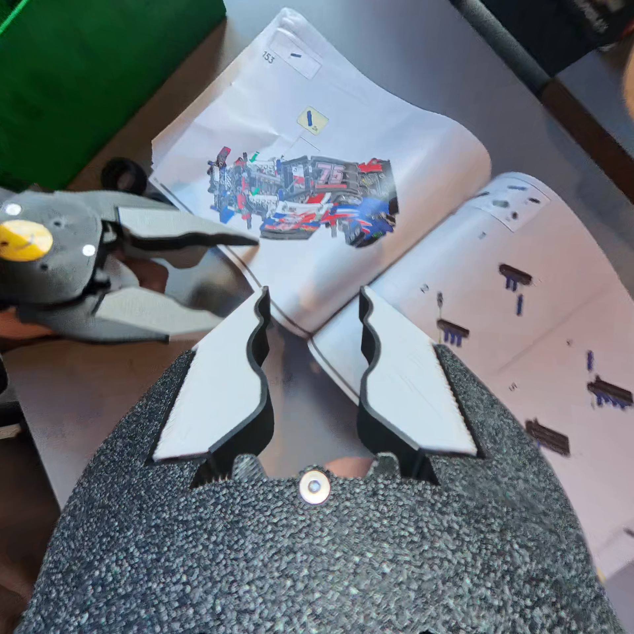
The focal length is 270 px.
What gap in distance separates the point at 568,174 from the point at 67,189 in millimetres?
487

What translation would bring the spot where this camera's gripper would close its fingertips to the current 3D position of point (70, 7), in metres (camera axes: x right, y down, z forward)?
(-0.187, -0.221, 0.049)

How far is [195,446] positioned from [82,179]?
376mm

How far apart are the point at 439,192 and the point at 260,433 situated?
0.203 m

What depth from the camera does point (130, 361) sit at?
270mm

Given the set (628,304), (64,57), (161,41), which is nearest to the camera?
(628,304)

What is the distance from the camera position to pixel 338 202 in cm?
20.8

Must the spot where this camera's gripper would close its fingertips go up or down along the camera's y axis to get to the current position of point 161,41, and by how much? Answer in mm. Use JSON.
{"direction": "up", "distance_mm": 252}

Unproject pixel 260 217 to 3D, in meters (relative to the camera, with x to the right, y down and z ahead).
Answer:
(-0.050, -0.088, 0.235)

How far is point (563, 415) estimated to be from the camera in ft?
0.643

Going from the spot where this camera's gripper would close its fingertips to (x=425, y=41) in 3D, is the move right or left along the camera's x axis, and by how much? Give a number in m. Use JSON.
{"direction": "right", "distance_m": 0.097}

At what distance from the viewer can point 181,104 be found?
0.279 metres

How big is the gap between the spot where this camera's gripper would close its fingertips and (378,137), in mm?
151

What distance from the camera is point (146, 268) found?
0.700ft

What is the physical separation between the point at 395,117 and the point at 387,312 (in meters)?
0.190

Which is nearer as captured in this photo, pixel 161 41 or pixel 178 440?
pixel 178 440

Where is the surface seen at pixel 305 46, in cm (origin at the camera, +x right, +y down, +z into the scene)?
(-1.0, -25.6, 25.2)

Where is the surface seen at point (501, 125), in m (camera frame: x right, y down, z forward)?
(0.153, -0.159, 0.221)

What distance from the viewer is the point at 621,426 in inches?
7.45

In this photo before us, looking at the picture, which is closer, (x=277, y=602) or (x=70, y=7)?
(x=277, y=602)

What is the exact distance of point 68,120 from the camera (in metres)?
0.254

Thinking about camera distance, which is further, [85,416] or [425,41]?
[85,416]

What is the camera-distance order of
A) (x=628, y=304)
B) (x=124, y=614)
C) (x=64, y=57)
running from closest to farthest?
1. (x=124, y=614)
2. (x=628, y=304)
3. (x=64, y=57)

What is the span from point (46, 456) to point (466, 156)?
481 mm

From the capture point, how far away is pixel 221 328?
10.2 centimetres

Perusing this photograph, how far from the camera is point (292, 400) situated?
237 millimetres

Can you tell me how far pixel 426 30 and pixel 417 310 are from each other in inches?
10.12
